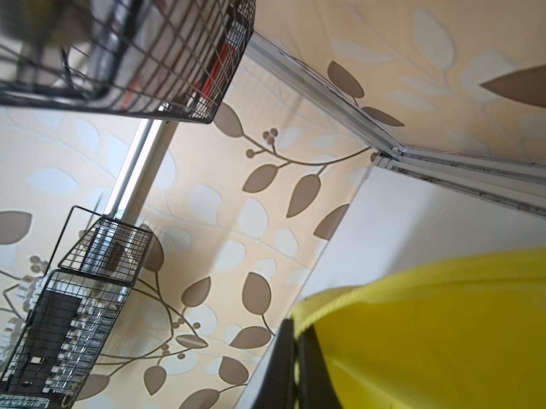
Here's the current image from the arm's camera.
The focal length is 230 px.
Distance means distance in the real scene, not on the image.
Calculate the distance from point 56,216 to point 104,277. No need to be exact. About 229 mm
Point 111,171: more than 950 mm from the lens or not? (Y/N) N
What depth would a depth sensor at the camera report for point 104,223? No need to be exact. About 451 mm
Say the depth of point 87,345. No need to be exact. About 373 mm
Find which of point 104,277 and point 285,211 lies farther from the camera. Point 285,211
